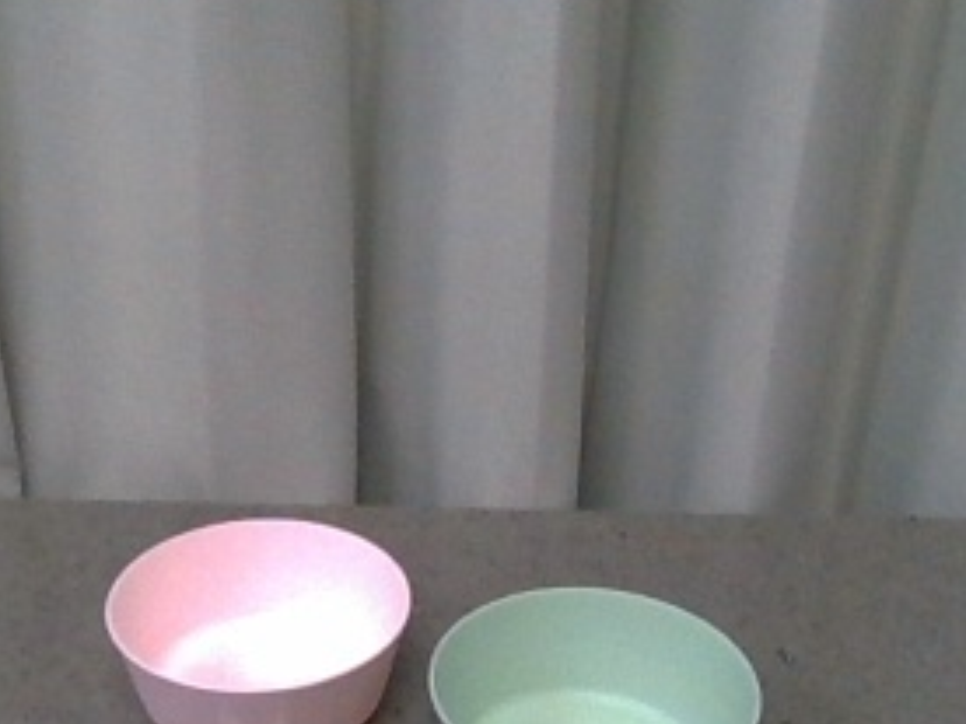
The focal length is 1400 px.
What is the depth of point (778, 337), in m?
0.668
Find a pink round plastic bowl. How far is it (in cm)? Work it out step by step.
Position in the image: (257, 627)
Edges: (113, 640), (397, 640)
Apparent span = 397 - 113 = 284 px
Real span ≈ 11.2 cm
Distance = focal length × real span / apparent span = 1400 × 11.2 / 284 = 55.2 cm
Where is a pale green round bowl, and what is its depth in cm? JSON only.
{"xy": [600, 708], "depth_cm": 55.1}
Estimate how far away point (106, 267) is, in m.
0.650
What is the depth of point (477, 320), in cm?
66.8
